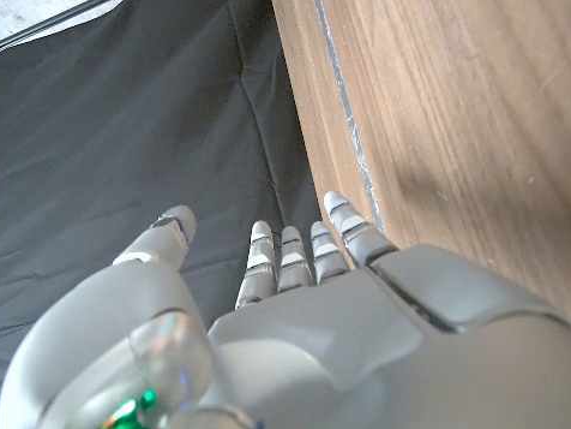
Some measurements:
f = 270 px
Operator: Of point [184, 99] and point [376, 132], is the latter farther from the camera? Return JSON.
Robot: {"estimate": false}
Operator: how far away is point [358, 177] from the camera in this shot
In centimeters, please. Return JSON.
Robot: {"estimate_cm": 30.5}
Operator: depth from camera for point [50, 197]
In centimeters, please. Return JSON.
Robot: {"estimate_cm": 57.4}
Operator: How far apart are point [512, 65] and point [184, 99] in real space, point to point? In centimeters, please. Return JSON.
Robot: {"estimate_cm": 63.7}
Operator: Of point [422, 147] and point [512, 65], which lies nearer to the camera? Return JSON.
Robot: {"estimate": "point [512, 65]"}
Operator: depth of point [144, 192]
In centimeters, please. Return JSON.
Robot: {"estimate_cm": 57.0}
